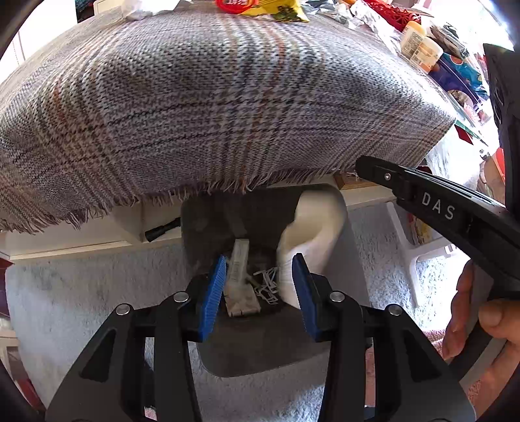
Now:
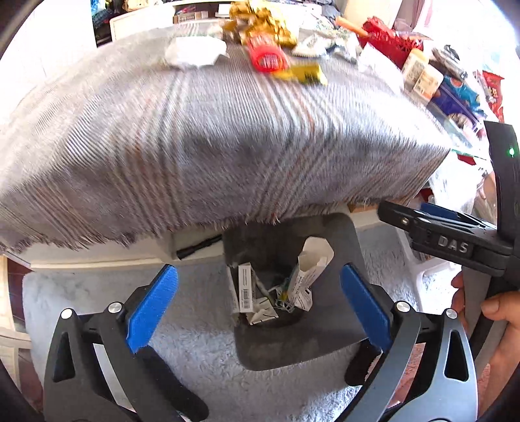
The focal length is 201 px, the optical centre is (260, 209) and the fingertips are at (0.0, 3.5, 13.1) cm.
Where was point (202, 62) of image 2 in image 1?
[160, 10]
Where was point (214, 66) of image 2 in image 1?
[174, 12]
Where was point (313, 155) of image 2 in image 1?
[287, 91]
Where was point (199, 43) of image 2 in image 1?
out of view
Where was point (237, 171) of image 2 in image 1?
[179, 114]
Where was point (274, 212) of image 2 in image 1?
[242, 177]
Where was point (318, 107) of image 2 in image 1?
[294, 36]
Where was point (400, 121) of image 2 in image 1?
[402, 73]
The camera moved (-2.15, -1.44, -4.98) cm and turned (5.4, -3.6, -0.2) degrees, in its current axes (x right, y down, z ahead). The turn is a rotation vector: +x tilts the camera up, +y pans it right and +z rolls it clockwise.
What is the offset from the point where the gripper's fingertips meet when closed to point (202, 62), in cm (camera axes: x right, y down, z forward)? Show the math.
In image 1: (160, 10)
Lens distortion: too large to triangulate
Depth ~ 15.8 cm
Right of the camera ~ -6.0 cm
Down from the camera ~ -15.0 cm
From the fingertips = (right, down, depth) - fingertips = (-6.0, -15.0, 15.8) - (0.0, 3.5, 13.1) = (-6.0, -18.5, 2.7) cm
Would closing now pinch that exact spot? no
